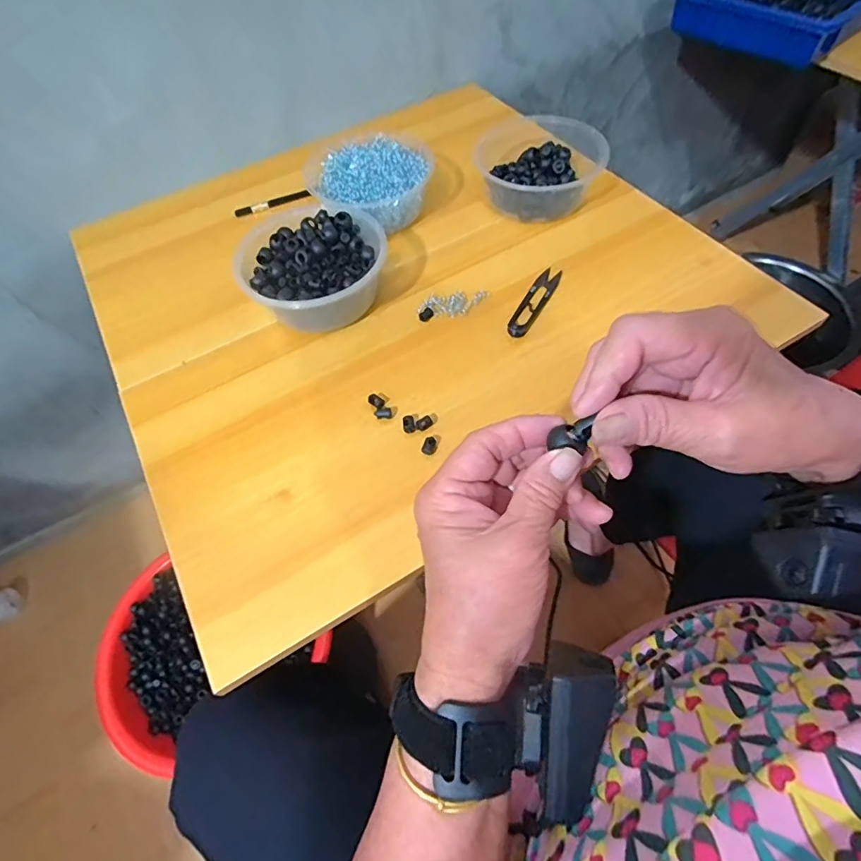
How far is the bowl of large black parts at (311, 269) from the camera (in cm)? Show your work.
Opposite edges: (234, 260), (385, 260)
Actual span ≈ 15.0 cm
Span in the image = 385 − 234 = 151 px
Focal length ≈ 500 px
Depth = focal length × actual span / span in the image = 500 × 15.0 / 151 = 49.7 cm
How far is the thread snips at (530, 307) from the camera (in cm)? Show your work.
Opposite edges: (559, 270), (513, 338)
Actual span ≈ 8.0 cm
Span in the image = √((559 − 513)² + (338 − 270)²) = 82 px
Depth = focal length × actual span / span in the image = 500 × 8.0 / 82 = 48.8 cm
